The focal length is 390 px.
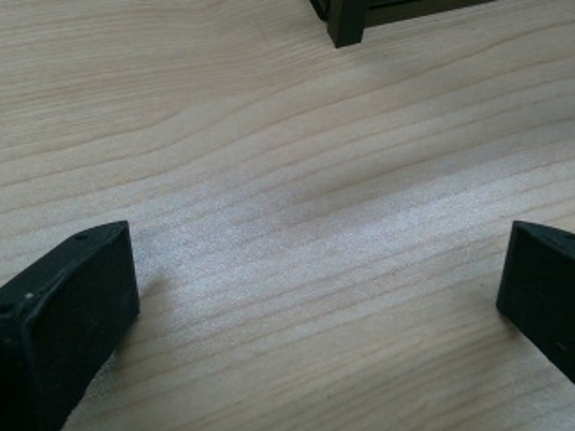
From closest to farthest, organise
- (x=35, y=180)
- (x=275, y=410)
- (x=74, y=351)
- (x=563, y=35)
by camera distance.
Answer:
1. (x=74, y=351)
2. (x=275, y=410)
3. (x=35, y=180)
4. (x=563, y=35)

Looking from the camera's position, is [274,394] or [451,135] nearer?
[274,394]

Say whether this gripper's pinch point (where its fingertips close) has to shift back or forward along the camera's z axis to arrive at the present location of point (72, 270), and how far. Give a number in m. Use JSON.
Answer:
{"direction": "back", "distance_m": 0.042}

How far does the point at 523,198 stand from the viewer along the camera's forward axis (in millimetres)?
149

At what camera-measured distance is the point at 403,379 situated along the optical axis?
119 mm

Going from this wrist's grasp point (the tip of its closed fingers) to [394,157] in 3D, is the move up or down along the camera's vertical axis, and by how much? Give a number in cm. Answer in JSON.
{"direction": "up", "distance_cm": 2.9}

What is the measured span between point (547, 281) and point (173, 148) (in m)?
0.127

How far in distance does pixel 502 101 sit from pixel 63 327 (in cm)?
17.8

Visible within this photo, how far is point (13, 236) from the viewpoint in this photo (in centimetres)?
13.3

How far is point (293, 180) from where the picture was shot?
14.7 centimetres

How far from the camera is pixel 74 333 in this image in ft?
0.231

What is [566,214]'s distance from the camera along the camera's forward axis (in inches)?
5.77

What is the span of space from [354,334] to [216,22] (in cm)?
14.9

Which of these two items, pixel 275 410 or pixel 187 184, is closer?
pixel 275 410

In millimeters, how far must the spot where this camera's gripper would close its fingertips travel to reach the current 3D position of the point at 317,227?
27

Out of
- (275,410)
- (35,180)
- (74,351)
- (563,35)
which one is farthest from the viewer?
(563,35)

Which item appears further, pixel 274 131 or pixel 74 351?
pixel 274 131

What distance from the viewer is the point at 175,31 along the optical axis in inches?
6.92

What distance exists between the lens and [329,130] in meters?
0.158

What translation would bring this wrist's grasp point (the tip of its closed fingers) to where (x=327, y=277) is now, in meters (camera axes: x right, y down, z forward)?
(0.006, 0.015, 0.019)

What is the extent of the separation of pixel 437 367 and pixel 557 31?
6.52 inches

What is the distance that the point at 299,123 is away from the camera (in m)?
0.158

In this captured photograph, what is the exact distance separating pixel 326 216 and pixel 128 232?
73mm

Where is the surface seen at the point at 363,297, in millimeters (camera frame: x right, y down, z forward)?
(25, 27, 130)

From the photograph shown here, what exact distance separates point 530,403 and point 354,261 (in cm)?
6.7

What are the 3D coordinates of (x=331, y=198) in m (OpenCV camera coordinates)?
(0.016, -0.006, 0.145)

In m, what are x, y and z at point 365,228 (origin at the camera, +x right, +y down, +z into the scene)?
(0.028, 0.005, 0.140)
